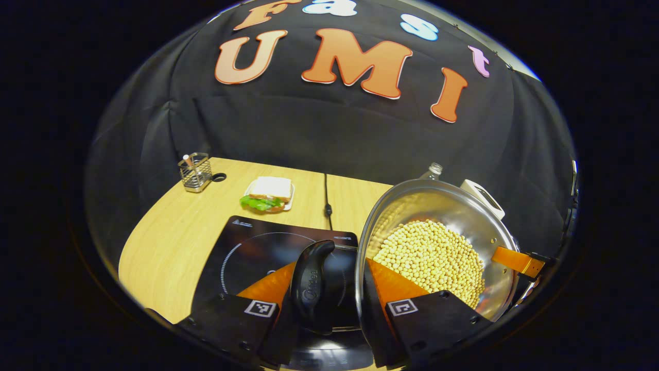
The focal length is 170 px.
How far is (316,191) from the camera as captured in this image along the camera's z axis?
1.657ft

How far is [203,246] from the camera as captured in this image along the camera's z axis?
0.251m

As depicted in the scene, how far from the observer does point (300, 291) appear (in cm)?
8.3

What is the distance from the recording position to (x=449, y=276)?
0.436 ft

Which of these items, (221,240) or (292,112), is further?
(292,112)

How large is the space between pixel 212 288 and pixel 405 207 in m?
0.301

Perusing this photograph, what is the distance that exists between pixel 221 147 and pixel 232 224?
573 mm

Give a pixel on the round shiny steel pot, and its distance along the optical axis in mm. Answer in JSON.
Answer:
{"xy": [463, 203], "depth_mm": 177}

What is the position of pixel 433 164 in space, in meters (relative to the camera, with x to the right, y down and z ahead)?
(0.233, -0.060, 0.315)

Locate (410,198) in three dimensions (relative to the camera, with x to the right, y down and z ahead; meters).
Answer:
(0.095, 0.014, 0.178)

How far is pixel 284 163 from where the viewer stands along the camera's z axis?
676 mm

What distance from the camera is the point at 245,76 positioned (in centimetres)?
43.3

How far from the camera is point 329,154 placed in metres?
0.656

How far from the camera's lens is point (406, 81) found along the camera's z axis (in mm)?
443

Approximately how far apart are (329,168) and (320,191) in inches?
8.66

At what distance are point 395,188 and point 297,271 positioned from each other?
0.123 meters

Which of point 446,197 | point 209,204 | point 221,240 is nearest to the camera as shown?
point 446,197

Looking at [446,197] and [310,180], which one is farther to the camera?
[310,180]
